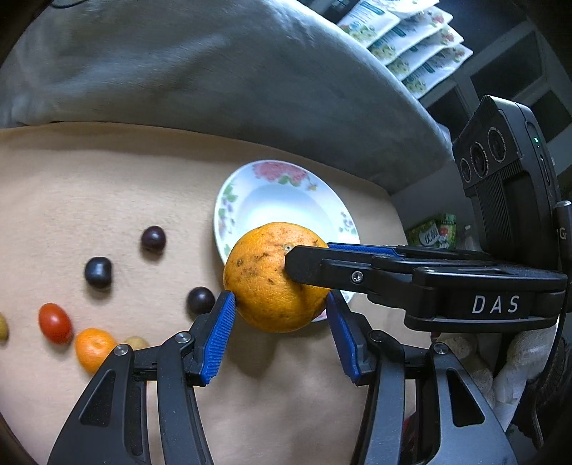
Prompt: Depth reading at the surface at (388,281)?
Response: ~0.070 m

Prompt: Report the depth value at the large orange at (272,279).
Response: ~0.113 m

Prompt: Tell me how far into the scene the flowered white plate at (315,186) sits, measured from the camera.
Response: ~0.272 m

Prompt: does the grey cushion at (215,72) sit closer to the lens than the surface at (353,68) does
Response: yes

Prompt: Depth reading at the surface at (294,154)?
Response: ~0.293 m

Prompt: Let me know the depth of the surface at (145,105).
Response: ~0.152 m

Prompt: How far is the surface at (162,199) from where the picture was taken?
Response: ~0.187 m

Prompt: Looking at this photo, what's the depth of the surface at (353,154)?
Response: ~0.310 m

